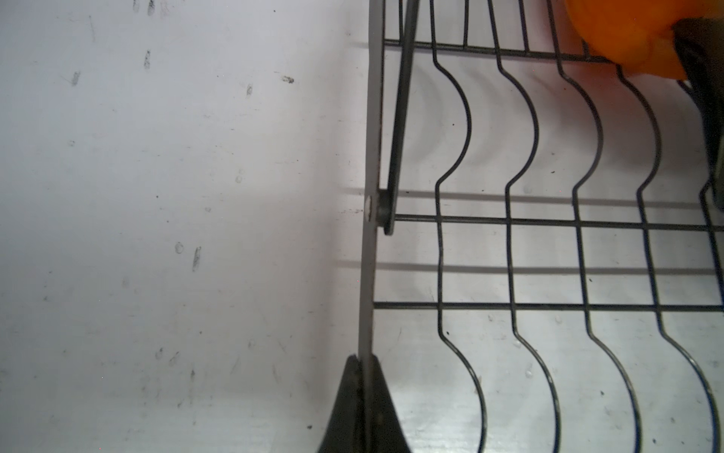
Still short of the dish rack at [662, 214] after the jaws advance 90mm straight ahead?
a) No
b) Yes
a

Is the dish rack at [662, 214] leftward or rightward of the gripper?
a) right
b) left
a

